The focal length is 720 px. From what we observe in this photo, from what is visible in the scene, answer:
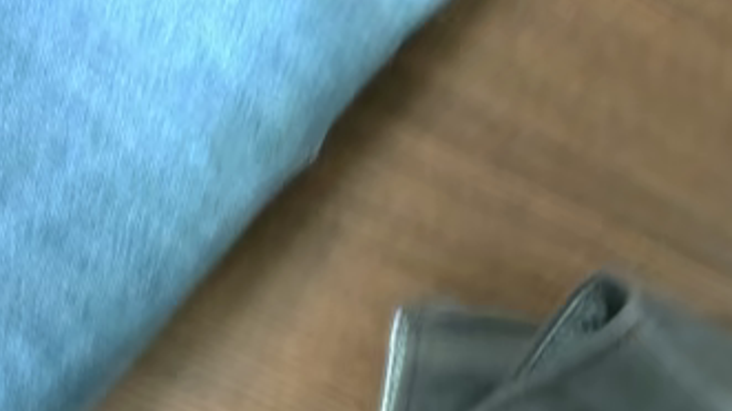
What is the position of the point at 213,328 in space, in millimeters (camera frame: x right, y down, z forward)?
(-36, 30, 178)

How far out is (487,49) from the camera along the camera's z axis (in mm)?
201

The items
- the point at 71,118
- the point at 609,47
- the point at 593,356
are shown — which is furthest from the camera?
the point at 609,47

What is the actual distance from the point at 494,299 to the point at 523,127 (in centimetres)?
4.9

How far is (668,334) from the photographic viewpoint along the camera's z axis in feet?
0.62

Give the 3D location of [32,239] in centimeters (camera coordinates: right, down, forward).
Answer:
(-5.6, 0.6, 13.0)

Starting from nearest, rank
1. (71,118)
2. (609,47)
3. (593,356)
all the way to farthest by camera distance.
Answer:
(71,118) → (593,356) → (609,47)

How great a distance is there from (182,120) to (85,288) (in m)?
0.04

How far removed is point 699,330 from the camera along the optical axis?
19.5cm

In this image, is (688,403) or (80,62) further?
(688,403)

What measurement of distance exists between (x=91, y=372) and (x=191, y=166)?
4.3cm

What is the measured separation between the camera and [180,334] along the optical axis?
0.18 meters

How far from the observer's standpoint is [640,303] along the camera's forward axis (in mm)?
192

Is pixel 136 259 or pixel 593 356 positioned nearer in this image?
pixel 136 259

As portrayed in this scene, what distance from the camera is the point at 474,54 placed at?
7.87 inches

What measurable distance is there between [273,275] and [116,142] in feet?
0.19

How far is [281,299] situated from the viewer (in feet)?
0.60

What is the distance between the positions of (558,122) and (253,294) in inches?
3.78

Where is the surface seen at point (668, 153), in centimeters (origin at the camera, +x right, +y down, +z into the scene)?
(9.0, -1.6, 20.6)

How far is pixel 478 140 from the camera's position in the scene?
19.7cm

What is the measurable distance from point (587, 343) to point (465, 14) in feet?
0.31

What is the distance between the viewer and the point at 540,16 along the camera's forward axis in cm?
20.5
